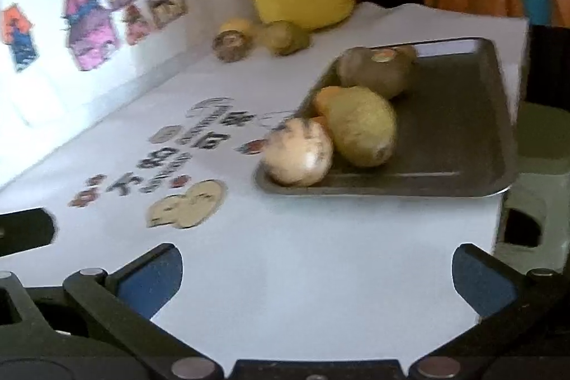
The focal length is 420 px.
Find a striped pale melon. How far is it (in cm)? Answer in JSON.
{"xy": [297, 150], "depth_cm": 30.9}
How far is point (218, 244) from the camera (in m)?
0.292
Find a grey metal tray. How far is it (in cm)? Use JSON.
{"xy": [469, 118], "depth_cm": 36.6}
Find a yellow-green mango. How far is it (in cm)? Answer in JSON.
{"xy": [363, 125], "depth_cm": 31.6}
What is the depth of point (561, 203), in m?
0.723
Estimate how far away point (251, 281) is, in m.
0.258
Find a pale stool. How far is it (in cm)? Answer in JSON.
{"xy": [544, 164], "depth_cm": 71.2}
